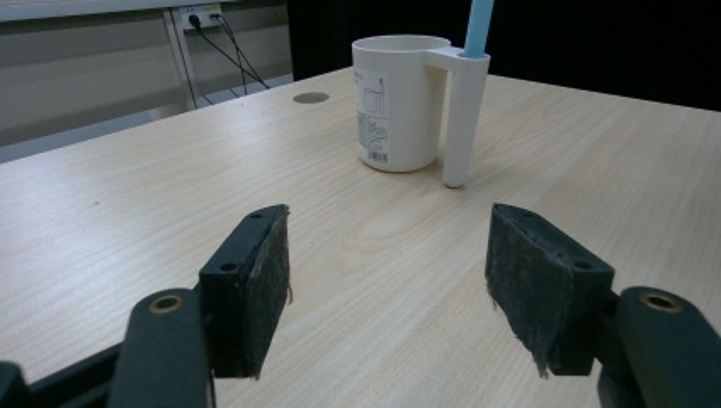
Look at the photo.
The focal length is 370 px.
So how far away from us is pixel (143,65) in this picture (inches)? The depth is 52.4in.
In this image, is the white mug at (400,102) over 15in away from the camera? No.
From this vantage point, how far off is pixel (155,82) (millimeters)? 1379mm or so.
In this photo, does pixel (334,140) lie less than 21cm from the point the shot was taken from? No.
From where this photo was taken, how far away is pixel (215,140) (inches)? Approximately 14.7in.
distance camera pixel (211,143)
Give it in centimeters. 36.9cm from the camera.
